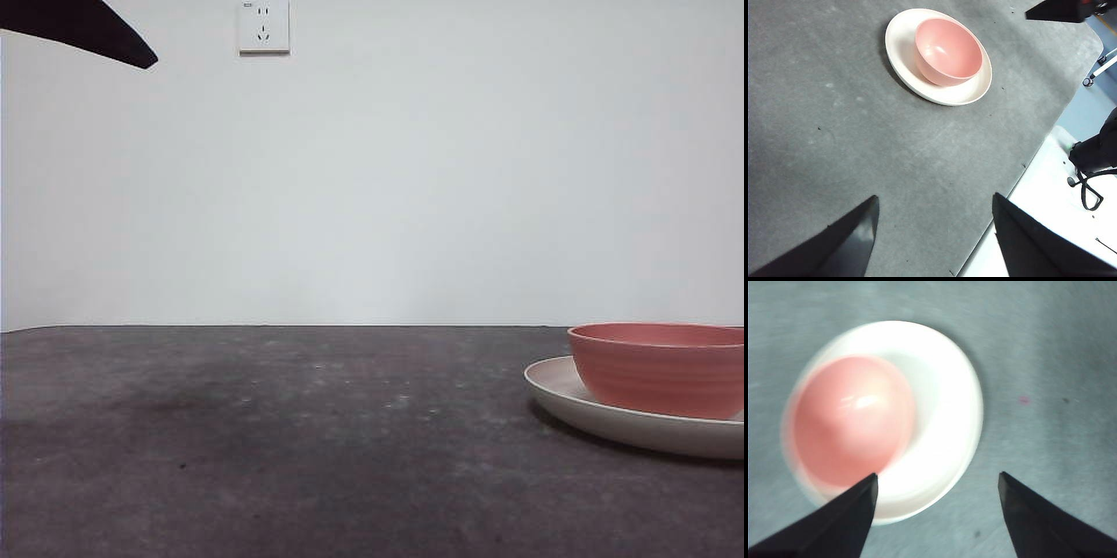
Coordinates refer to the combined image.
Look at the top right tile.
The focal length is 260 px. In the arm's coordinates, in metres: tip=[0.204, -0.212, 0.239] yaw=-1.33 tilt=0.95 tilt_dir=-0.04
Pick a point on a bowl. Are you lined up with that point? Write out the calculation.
Bowl: pixel (947, 51)
Where the gripper would land, going straight down: (870, 259)
Error right in the image ~ 0.092 m
Error up in the image ~ 0.346 m
Image right, in the arm's axes = (cos(yaw), sin(yaw)) = (cos(-1.33), sin(-1.33)) = (0.238, -0.971)
Image up, in the arm's axes = (-sin(yaw), cos(yaw)) = (0.971, 0.238)
Move = error right * image right + error up * image up = 0.092 * (0.238, -0.971) + 0.346 * (0.971, 0.238) = (0.358, -0.007) m
New position = tip + move = (0.204, -0.212) + (0.358, -0.007) = (0.562, -0.219) m
Length of the move = sqrt(0.358**2 + (-0.007)**2) = 0.358 m
Lined up (within 0.02 m)? 0.358 >= 0.02, so no
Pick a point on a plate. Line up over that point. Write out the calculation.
Plate: pixel (899, 47)
Where the gripper would land, going straight down: (870, 259)
Error right in the image ~ 0.005 m
Error up in the image ~ 0.330 m
Image right, in the arm's axes = (cos(yaw), sin(yaw)) = (cos(-1.33), sin(-1.33)) = (0.238, -0.971)
Image up, in the arm's axes = (-sin(yaw), cos(yaw)) = (0.971, 0.238)
Move = error right * image right + error up * image up = 0.005 * (0.238, -0.971) + 0.330 * (0.971, 0.238) = (0.322, 0.074) m
New position = tip + move = (0.204, -0.212) + (0.322, 0.074) = (0.526, -0.138) m
Length of the move = sqrt(0.322**2 + 0.074**2) = 0.330 m
Already lined up (within 0.02 m)? 0.330 >= 0.02, so no
